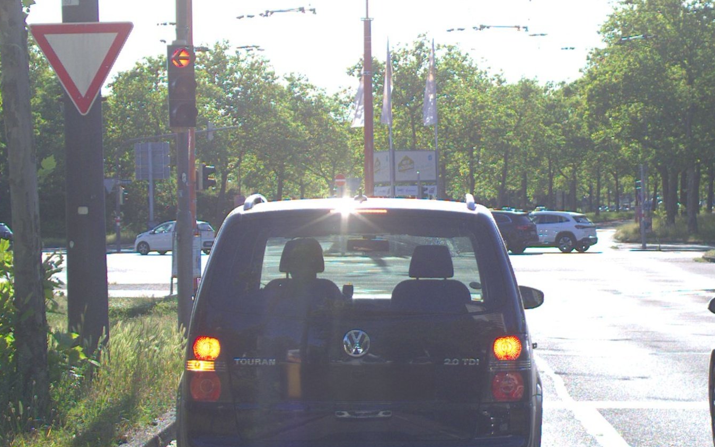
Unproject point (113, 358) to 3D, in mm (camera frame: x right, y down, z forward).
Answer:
(-1908, 1048, 14250)

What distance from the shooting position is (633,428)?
43.6ft

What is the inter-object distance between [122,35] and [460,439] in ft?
24.2

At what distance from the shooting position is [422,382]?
8074 mm

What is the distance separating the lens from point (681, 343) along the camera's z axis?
23.2 m

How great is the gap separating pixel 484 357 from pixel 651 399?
7796 mm

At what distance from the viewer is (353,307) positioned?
32.3 ft

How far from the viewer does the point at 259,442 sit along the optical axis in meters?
8.02

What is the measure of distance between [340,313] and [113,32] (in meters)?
5.62

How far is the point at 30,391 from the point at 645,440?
4239mm

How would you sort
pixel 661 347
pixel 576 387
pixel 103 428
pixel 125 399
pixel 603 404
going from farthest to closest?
1. pixel 661 347
2. pixel 576 387
3. pixel 603 404
4. pixel 125 399
5. pixel 103 428

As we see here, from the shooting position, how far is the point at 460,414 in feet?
26.3

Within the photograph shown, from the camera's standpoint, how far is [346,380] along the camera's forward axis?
26.4 ft

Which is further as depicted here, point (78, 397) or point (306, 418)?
point (78, 397)

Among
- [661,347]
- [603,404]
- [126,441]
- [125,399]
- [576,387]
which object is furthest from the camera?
[661,347]

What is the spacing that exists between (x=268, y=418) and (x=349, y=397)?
385 mm

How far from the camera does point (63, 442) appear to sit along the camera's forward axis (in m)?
11.2

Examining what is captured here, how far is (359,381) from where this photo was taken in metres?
8.06

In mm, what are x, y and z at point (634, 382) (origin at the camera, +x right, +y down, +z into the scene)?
(2645, 1504, 17272)

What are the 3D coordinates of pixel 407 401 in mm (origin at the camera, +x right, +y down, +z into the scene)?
(223, 782, 8039)

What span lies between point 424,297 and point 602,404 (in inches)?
232

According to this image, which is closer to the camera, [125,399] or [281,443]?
[281,443]

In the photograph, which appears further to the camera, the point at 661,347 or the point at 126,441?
the point at 661,347
